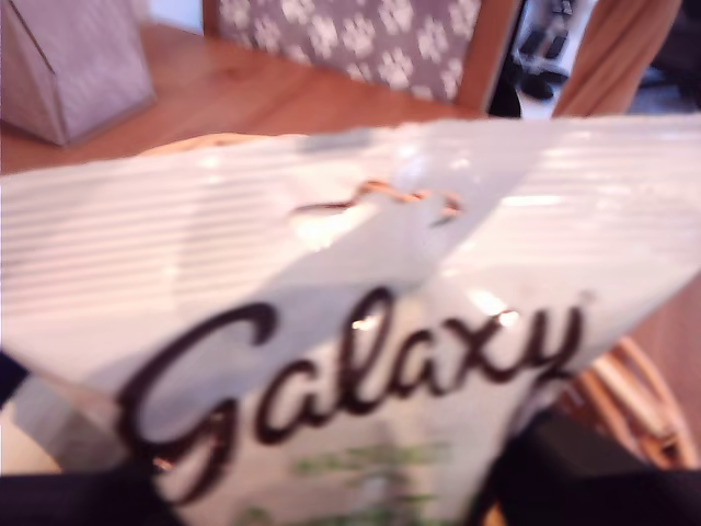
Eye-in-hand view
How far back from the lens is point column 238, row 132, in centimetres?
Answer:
about 41 centimetres
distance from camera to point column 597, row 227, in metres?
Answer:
about 0.08 metres
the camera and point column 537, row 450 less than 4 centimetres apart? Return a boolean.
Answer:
false
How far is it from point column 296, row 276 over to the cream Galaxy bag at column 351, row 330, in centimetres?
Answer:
about 1 centimetre
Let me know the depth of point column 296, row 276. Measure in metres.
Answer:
about 0.07 metres
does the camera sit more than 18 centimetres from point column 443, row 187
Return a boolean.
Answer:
false
